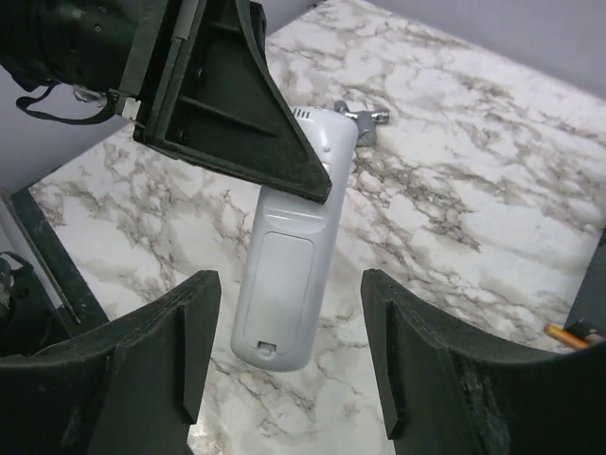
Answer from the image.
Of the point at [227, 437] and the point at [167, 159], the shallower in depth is the point at [227, 437].
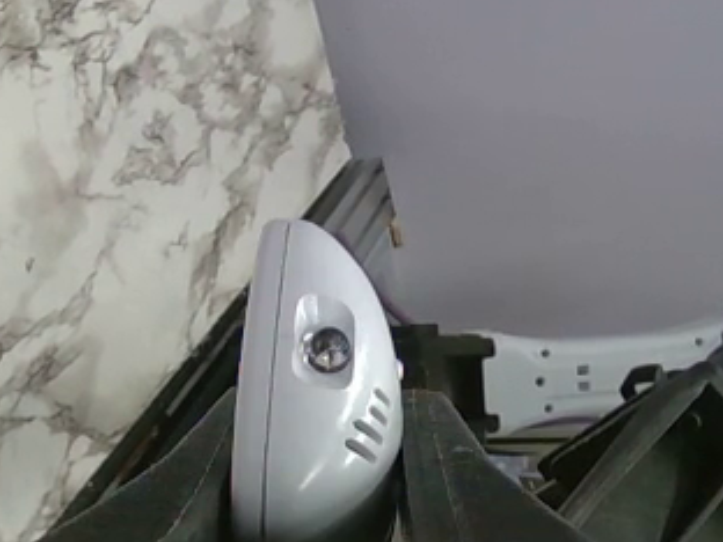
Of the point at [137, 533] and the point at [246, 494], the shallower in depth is the point at [137, 533].
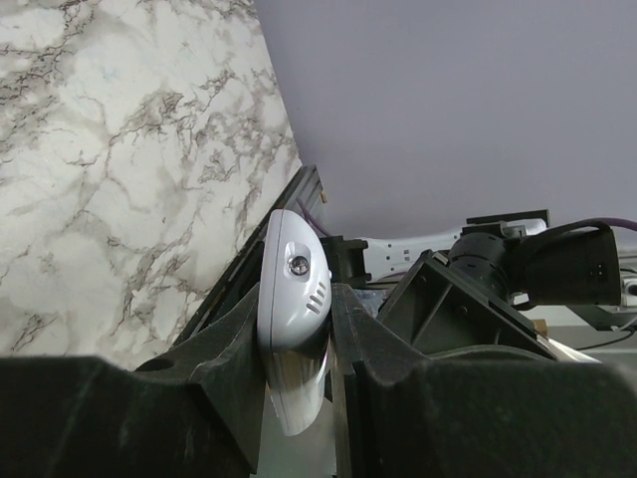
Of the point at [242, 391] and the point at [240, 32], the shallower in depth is the point at [242, 391].
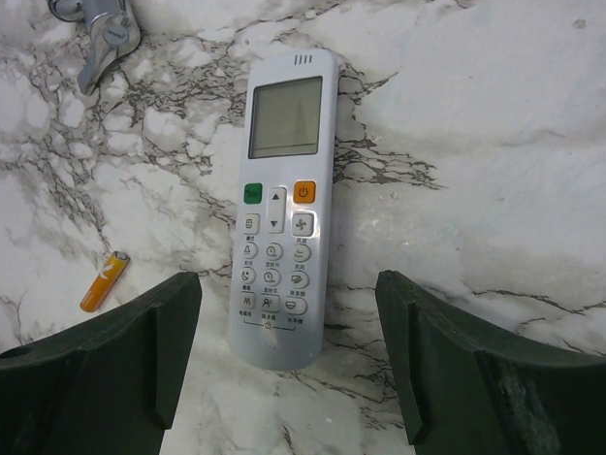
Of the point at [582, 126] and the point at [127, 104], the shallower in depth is the point at [582, 126].
